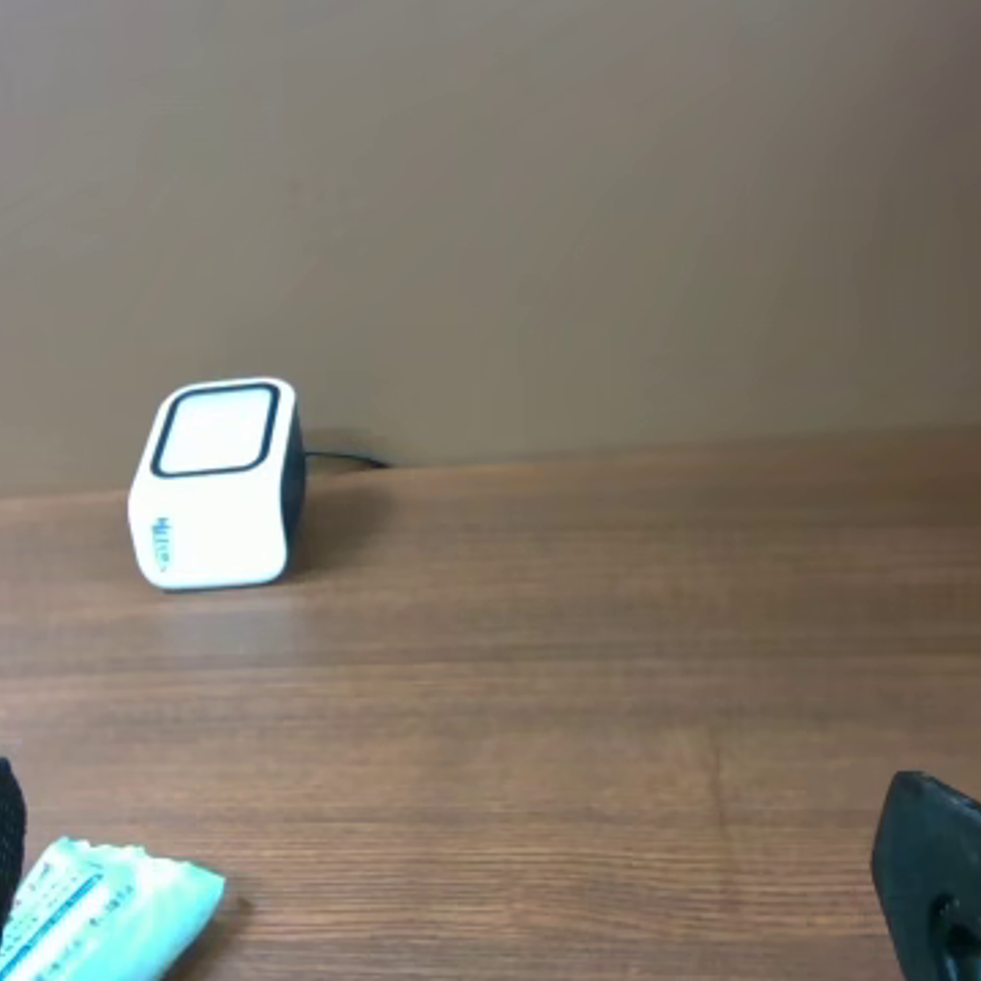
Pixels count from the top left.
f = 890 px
Work out the vector from the gripper's fingertips to the white cube-shaped scanner, giving x, y, z in centimetres along the camera axes x right, y up, z backward. (-12.9, 3.4, -40.3)
